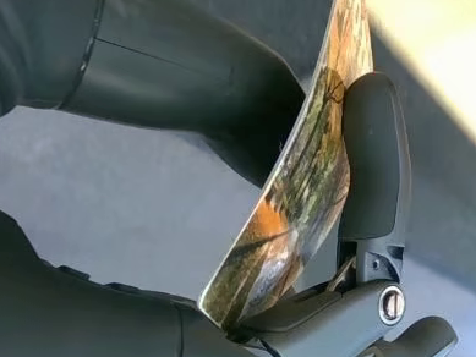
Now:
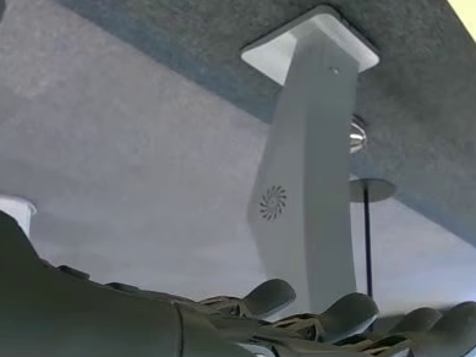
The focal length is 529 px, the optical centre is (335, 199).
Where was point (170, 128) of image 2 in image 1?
[171, 190]
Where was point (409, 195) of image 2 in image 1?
[423, 253]
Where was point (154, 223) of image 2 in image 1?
[159, 282]
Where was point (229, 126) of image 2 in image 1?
[232, 188]
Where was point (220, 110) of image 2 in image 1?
[222, 172]
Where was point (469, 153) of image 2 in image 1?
out of view
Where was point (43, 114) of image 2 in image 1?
[40, 177]
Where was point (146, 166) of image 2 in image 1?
[147, 228]
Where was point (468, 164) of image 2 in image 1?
out of view
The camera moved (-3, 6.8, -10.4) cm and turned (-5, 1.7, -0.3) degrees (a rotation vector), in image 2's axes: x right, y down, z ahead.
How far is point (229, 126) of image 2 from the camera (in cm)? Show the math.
Match in image 1: (232, 188)
Lens distortion: small
Corrected for the turn = (232, 188) rotated by (5, -1.7, 0.3) degrees = (215, 141)
Parallax in y = 141 − 126 = 15 px
Pixels from centre = 141 − 199 = -58 px
Depth = (focal length × move down − pixels from centre × move ahead) / parallax = (529 × 6.8 − (-58) × (-10.4)) / 15 = (3597.2 − 603.2) / 15 = 2994 / 15 = 199.6 cm
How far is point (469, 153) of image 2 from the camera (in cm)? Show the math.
Match in image 1: out of view, so can't triangulate
Estimated depth ≈ 225.2 cm
